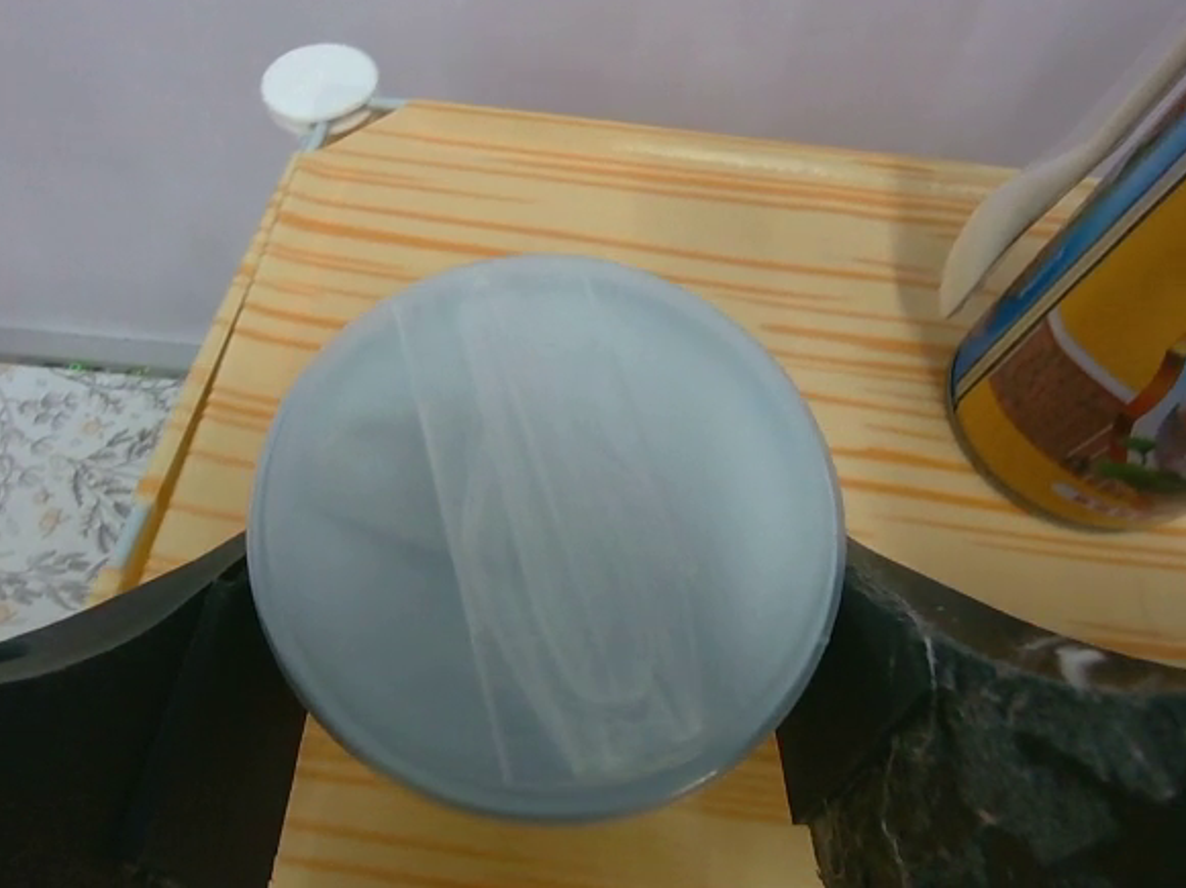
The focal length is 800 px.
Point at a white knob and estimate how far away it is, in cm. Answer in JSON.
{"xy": [319, 82], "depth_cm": 24.3}
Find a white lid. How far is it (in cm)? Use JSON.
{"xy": [546, 521], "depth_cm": 9.5}
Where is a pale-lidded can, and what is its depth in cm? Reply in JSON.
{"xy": [1072, 378], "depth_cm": 16.0}
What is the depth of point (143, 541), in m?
0.17
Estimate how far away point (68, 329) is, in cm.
58.0
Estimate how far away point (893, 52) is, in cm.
35.4
